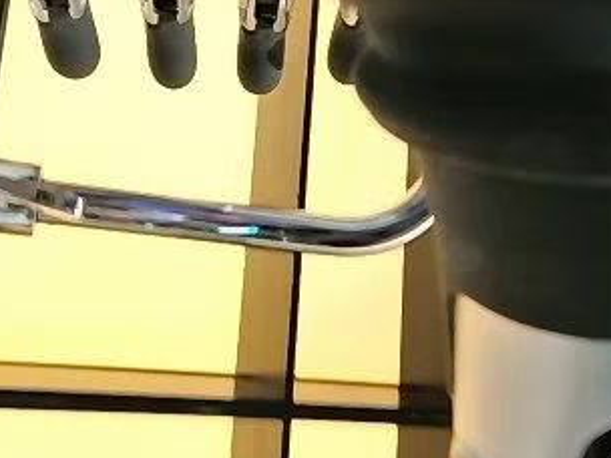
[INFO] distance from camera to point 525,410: 8.4 centimeters
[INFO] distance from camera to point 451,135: 6.7 centimeters
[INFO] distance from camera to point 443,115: 6.6 centimeters
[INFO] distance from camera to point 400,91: 6.8 centimeters
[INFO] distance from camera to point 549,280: 7.3 centimeters
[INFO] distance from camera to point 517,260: 7.3 centimeters
